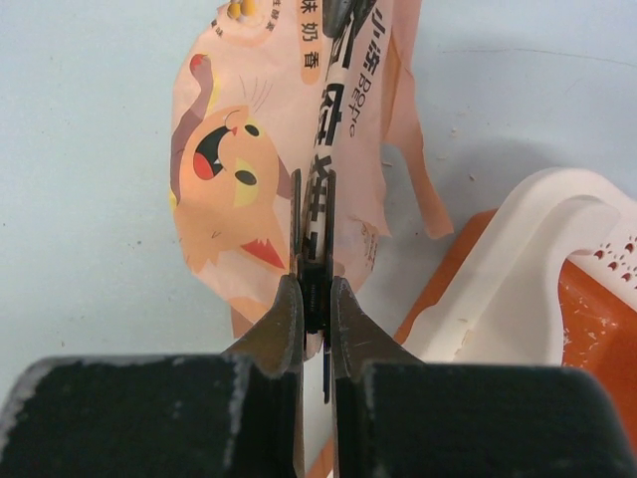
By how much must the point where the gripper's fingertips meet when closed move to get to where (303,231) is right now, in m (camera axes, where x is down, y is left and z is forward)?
(-0.021, 0.007, 0.006)

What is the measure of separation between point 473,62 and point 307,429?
369 millimetres

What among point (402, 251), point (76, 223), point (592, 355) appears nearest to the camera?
point (76, 223)

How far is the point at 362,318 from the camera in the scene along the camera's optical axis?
0.101 meters

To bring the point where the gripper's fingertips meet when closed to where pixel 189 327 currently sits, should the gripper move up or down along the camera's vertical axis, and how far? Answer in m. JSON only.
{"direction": "down", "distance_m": 0.053}

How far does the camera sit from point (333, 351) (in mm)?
83

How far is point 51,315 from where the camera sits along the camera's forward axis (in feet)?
0.967

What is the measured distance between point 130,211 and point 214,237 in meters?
0.129

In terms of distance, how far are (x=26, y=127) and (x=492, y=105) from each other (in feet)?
1.245

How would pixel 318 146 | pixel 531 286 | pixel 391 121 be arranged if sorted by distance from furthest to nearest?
pixel 391 121, pixel 531 286, pixel 318 146

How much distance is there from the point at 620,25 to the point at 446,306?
1.149 ft

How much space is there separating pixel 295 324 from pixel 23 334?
298mm

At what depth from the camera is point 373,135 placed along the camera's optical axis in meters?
0.222

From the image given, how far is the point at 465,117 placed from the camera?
350mm

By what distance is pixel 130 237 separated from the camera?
0.986 feet

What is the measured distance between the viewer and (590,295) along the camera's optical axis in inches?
15.46

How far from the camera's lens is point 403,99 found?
260 millimetres

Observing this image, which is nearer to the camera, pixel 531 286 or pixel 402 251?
pixel 531 286

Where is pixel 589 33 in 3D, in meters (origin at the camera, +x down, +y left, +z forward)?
(-0.199, -0.255, 0.367)

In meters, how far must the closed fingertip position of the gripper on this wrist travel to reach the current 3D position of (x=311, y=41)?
0.114

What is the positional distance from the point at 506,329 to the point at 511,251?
0.164 ft

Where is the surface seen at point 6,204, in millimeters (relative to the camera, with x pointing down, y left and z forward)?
(-27, 231, 280)

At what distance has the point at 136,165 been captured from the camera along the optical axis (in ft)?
0.970

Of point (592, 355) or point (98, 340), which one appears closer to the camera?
point (98, 340)

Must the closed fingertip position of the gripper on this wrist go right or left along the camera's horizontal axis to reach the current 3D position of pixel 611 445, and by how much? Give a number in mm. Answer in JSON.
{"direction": "right", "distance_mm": 25}

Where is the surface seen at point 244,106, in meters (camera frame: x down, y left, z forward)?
(-0.070, 0.041, 0.201)

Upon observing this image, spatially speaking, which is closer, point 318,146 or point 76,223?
point 318,146
